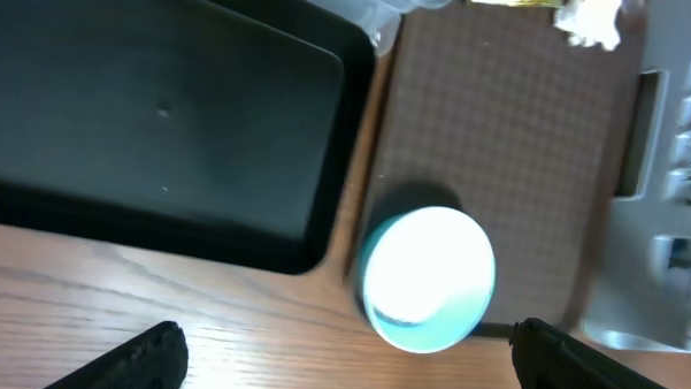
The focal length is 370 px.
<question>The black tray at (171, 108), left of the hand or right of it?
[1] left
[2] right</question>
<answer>1</answer>
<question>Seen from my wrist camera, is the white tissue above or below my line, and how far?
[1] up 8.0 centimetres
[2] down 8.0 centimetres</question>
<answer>1</answer>
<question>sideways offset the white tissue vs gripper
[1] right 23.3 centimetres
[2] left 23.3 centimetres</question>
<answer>1</answer>
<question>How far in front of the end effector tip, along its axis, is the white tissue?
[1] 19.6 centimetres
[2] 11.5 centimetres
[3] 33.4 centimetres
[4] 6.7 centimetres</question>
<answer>3</answer>
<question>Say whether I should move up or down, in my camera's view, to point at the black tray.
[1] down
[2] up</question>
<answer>2</answer>
